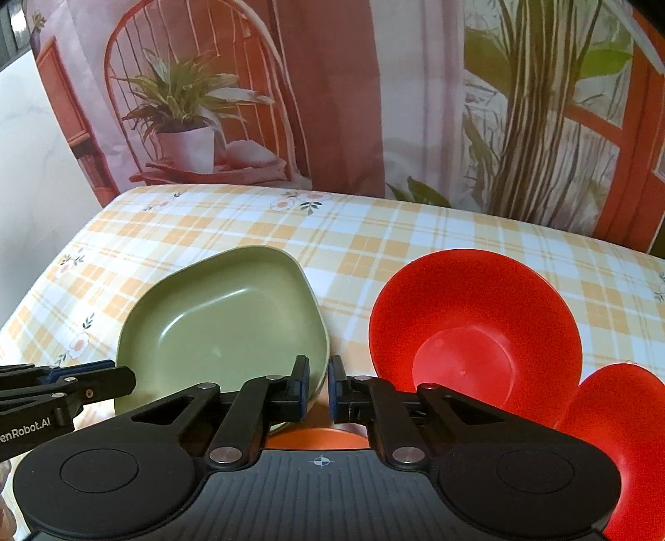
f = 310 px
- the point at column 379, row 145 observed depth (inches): 13.8
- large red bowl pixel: column 474, row 333
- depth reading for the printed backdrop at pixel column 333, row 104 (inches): 13.0
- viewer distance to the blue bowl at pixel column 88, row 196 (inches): blue bowl not visible
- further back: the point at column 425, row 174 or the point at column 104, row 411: point at column 425, row 174
